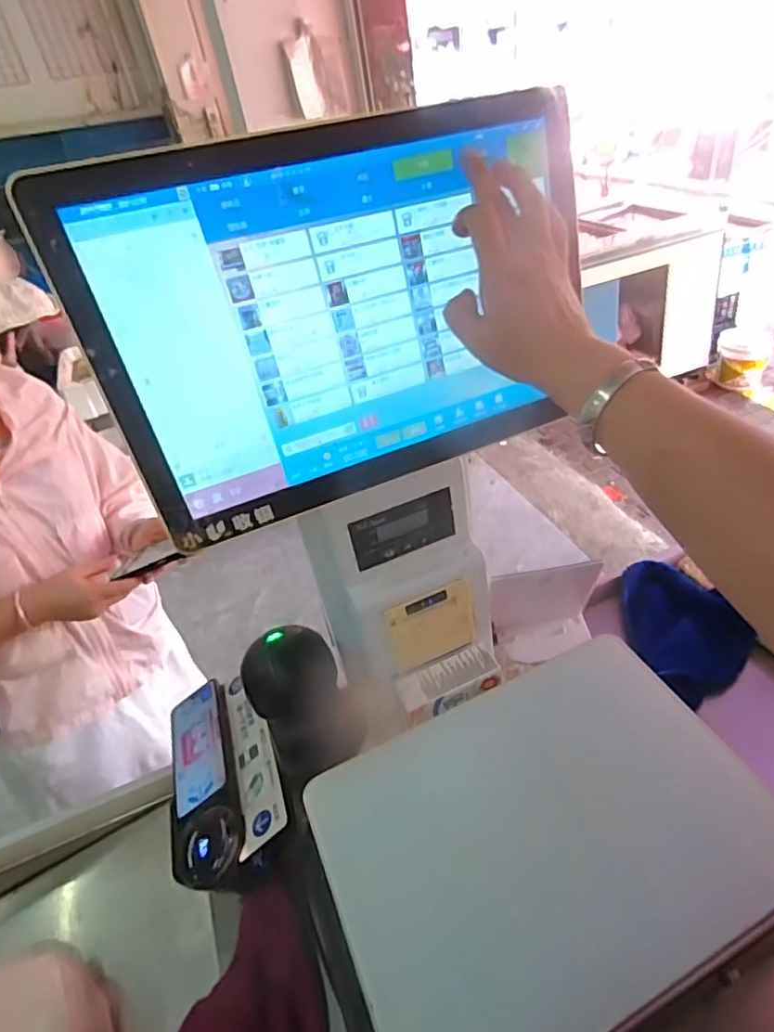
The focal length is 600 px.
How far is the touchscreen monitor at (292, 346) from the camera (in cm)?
43.7
